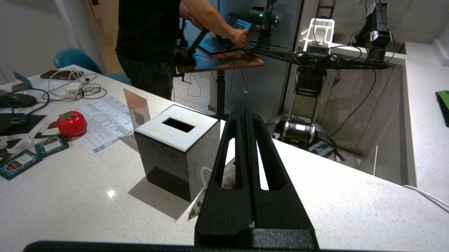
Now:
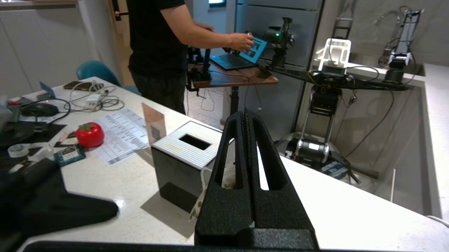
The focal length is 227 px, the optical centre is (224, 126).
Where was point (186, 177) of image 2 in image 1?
[172, 160]
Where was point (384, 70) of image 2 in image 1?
[367, 49]
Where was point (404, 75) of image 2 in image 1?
[386, 54]
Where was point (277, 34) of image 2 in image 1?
[260, 15]
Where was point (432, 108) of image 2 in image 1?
[411, 85]
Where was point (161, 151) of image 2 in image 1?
[144, 135]
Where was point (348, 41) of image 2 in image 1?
[332, 20]
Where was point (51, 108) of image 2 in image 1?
[28, 98]
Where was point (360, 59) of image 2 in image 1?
[343, 39]
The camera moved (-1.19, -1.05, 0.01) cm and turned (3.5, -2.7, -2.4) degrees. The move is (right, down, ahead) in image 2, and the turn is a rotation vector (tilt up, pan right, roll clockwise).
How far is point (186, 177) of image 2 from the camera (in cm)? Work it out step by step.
In image 1: (172, 160)
Lens distortion: small
With the camera's turn undone = (172, 160) rotated by (-3.5, 2.7, 2.4) degrees = (181, 172)
Parallax in x = 181 − 186 = -5 px, too small to triangulate
Depth by eye ≈ 45.8 cm
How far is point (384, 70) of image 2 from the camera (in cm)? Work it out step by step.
In image 1: (367, 49)
Lens distortion: small
With the camera's turn undone = (367, 49) rotated by (-3.5, 2.7, 2.4) degrees = (383, 68)
Parallax in y = 68 − 70 = -2 px, too small to triangulate
Depth by eye ≈ 134.0 cm
